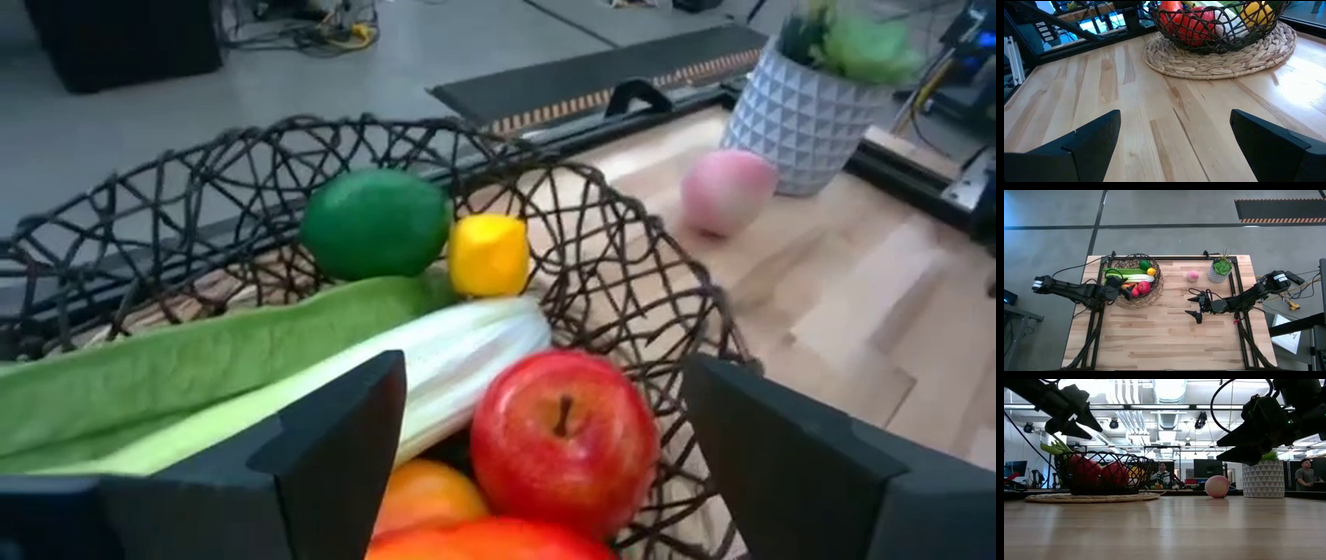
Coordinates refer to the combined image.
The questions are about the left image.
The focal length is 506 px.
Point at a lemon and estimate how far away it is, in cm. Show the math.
Location: (489, 254)
Endpoints: (488, 213), (488, 296)
Span in the image = 296 − 213 = 83 px
Actual span ≈ 4.6 cm
Distance = focal length × actual span / span in the image = 506 × 4.6 / 83 = 28.0 cm
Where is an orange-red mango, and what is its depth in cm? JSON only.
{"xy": [423, 497], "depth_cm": 20.4}
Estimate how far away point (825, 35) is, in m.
0.47
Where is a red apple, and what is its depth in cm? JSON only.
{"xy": [564, 444], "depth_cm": 20.0}
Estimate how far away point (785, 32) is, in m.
0.50
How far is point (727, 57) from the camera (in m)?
3.25
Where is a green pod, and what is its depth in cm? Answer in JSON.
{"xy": [186, 374], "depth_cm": 18.1}
